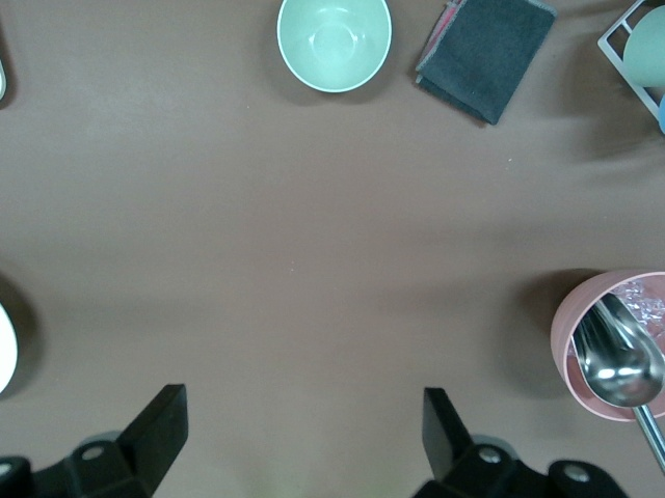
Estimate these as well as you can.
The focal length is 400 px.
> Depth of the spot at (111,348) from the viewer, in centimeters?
~55.4cm
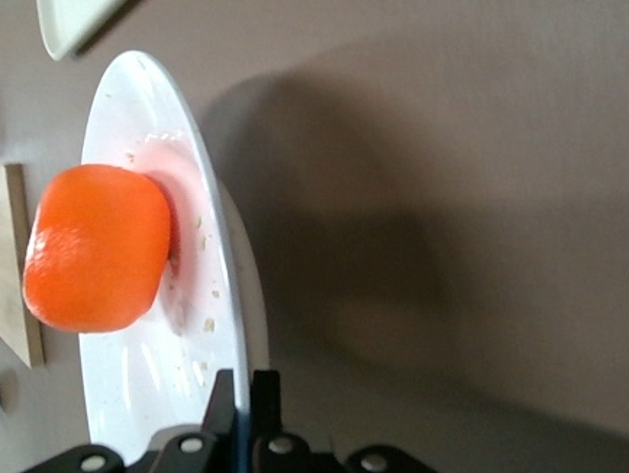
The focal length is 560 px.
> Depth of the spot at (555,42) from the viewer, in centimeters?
~14.0cm
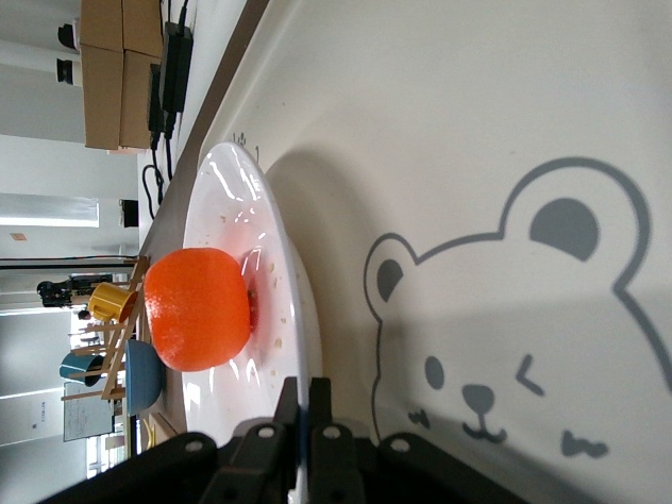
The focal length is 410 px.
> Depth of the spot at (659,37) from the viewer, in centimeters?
~8.1cm
